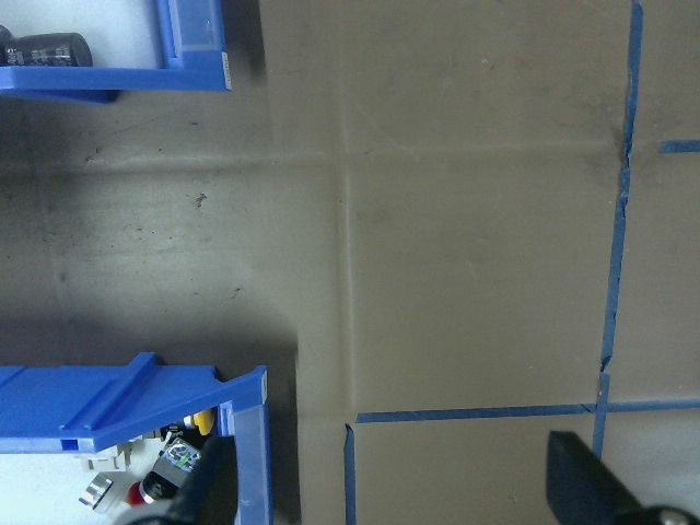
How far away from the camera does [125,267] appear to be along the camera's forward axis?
434 mm

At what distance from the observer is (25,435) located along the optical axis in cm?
32.2

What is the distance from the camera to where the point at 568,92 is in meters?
0.41

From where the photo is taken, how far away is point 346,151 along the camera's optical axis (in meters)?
0.41

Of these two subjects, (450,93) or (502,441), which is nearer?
(450,93)

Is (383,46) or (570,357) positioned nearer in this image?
(383,46)

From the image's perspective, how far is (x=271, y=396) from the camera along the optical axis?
46.7 cm

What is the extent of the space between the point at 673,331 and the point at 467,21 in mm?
330

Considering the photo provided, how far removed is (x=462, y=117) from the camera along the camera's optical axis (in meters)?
0.41

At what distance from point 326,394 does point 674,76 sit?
0.40 meters

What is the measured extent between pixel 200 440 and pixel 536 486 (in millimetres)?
326

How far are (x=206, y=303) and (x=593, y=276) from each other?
34.1cm

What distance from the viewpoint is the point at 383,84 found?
1.320 ft

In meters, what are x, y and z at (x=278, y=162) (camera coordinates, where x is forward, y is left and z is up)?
(0.415, 0.062, 0.082)

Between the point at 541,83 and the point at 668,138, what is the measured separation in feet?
0.39

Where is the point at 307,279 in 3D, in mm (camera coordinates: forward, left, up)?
(440, 41, -15)

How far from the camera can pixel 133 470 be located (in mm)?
452

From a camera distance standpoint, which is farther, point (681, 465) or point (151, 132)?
point (681, 465)

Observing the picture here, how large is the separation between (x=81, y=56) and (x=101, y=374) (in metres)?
0.26

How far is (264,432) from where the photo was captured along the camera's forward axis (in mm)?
418

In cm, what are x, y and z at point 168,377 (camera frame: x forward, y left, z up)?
(43.1, 15.8, -9.9)
